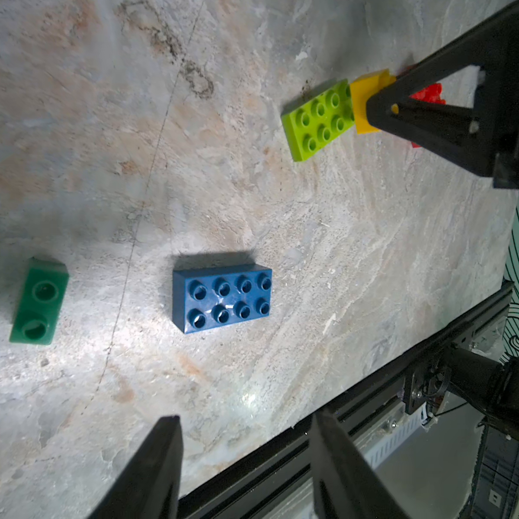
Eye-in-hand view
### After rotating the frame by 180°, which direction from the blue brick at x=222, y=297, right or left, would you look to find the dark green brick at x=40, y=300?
Right.

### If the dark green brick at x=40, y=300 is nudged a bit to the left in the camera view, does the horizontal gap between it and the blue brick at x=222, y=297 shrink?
No.

